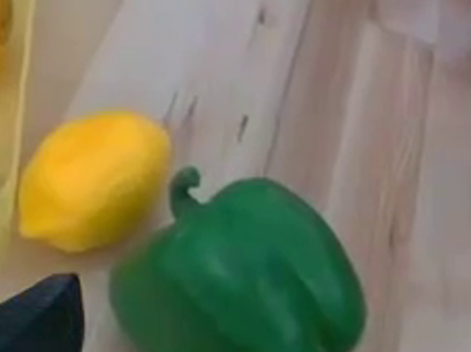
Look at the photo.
With the yellow lemon @ <95, 173> as the reference, is the green pepper @ <237, 291> down or up on screen?

down

Someone wants to drag the green pepper @ <237, 291> to the yellow lemon @ <95, 173>. Do they drag it right or left in the picture?

left

Would you say the yellow lemon @ <95, 173> is wider than 3.3 centimeters?

yes

